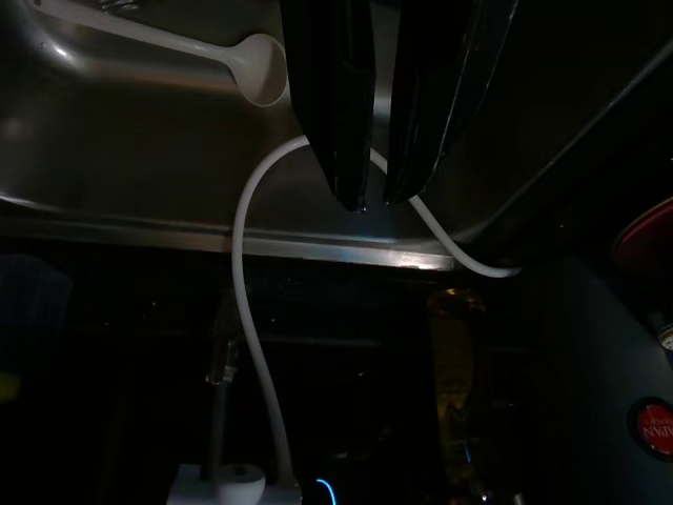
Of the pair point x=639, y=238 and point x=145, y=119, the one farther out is point x=145, y=119.
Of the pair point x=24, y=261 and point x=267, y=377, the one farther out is point x=24, y=261.
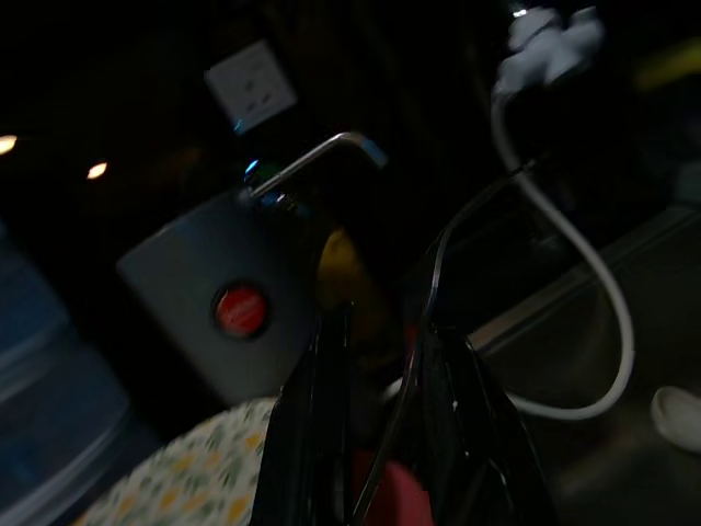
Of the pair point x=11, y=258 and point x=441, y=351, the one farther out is point x=11, y=258.
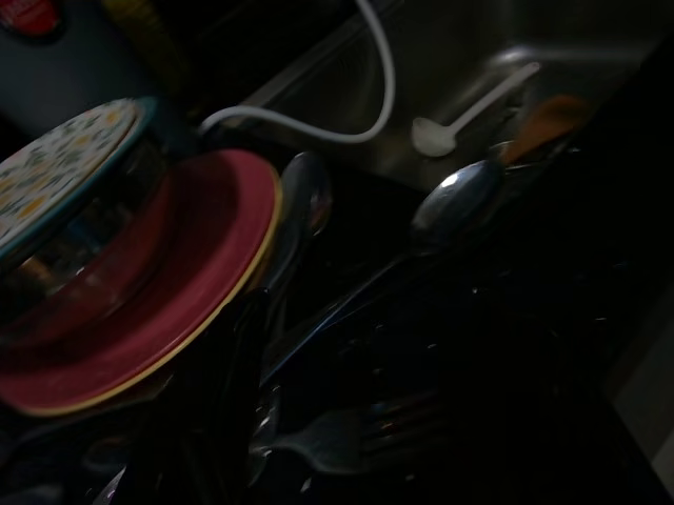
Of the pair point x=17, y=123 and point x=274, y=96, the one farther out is point x=274, y=96.
